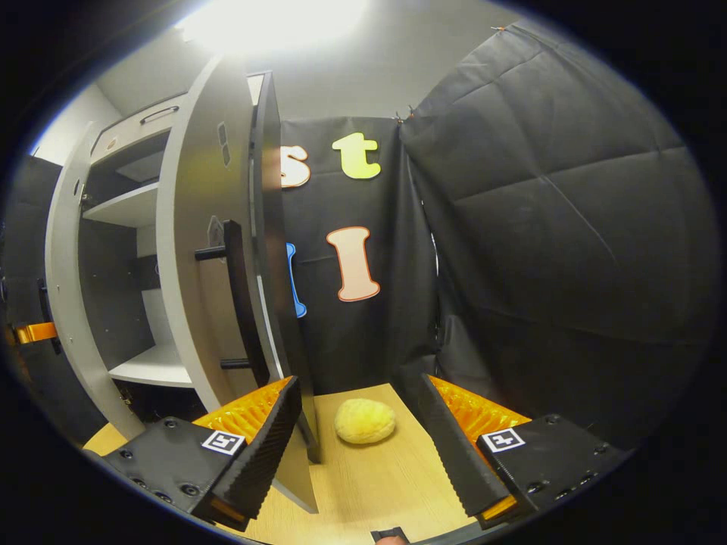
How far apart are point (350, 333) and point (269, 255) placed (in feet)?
2.116

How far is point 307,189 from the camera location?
2.946 feet

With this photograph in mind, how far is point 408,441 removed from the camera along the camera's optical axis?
1.551ft

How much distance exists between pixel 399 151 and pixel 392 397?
45.66 inches

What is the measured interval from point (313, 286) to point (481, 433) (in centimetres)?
85.3

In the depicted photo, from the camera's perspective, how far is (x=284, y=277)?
0.527m

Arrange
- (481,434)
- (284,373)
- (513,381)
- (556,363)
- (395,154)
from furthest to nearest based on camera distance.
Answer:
1. (395,154)
2. (513,381)
3. (556,363)
4. (284,373)
5. (481,434)

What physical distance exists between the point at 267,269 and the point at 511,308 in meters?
0.597

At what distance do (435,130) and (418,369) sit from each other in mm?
1062

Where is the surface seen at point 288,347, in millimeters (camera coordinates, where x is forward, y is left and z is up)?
(390, 130, -148)

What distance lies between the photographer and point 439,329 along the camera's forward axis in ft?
3.080

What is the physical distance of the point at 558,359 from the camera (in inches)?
15.96

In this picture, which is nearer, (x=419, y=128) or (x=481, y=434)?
(x=481, y=434)

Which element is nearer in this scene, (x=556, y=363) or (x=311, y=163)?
(x=556, y=363)

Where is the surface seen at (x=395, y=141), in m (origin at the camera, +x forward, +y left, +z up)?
(0.999, -0.155, 0.709)

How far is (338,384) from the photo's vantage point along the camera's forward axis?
89.9 centimetres

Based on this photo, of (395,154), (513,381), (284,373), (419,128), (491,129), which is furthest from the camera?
(395,154)

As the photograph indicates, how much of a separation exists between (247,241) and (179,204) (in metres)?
0.207

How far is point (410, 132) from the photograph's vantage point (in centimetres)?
89.7

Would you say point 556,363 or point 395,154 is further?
point 395,154

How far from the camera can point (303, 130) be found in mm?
910

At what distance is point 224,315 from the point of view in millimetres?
179

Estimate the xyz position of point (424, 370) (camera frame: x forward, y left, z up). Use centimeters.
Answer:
(92.9, -25.9, -46.7)
